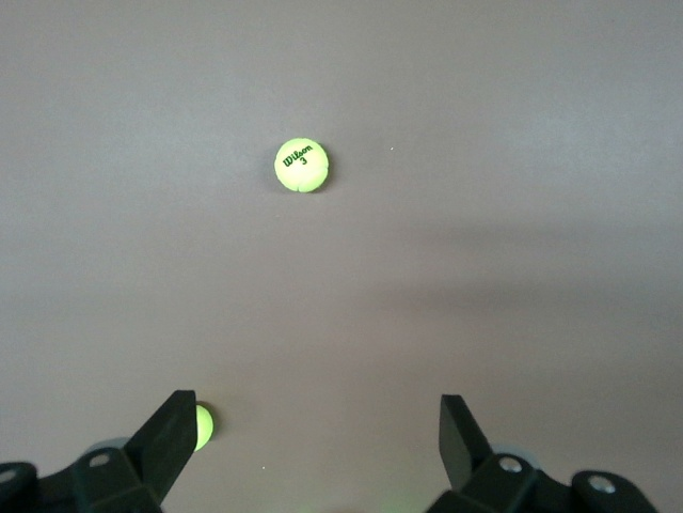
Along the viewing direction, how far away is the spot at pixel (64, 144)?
57.2 cm.
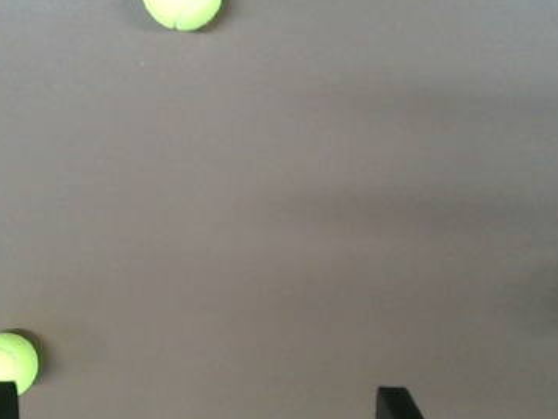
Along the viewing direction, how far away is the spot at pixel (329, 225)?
61.3 cm.
